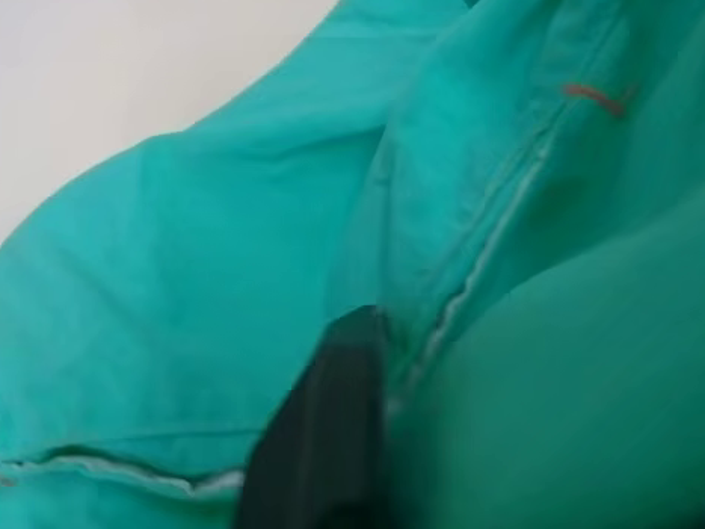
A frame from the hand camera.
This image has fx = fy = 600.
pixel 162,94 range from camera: 0.198 m
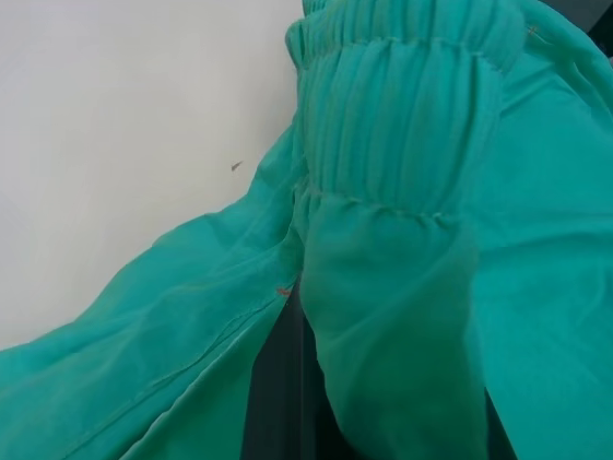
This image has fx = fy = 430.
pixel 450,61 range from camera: 0.061 m
